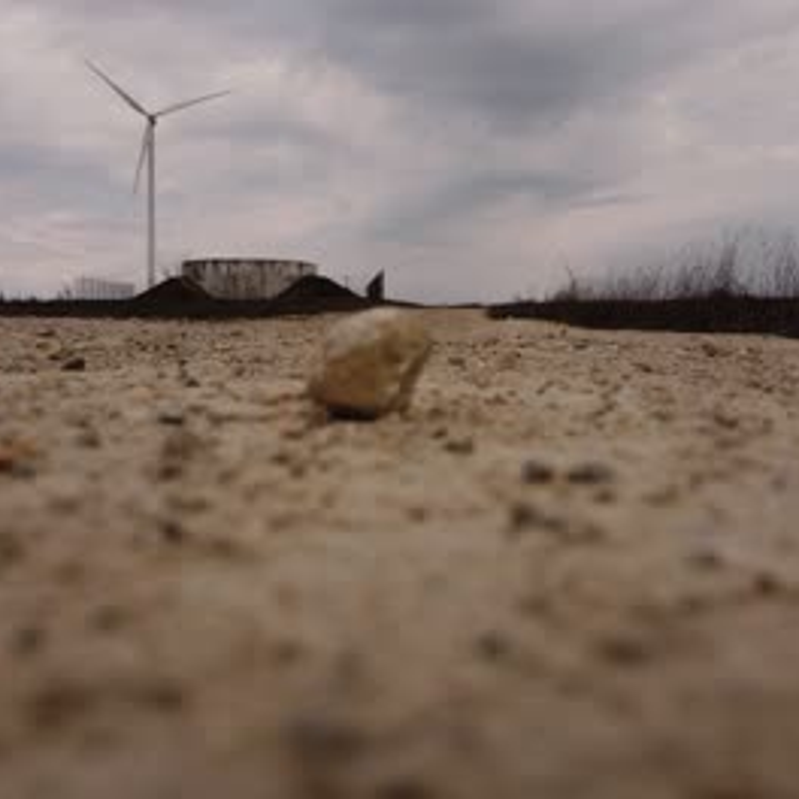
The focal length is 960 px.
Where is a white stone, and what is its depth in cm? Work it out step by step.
Pixel: (370, 364)
Endpoints: (322, 404), (419, 322)
Apparent size = √((419 - 322)² + (404 - 322)²) = 127 px
Real size ≈ 4.6 cm
Distance from the camera = focal length · real size / apparent size = 960 · 4.6 / 127 = 34.8 cm
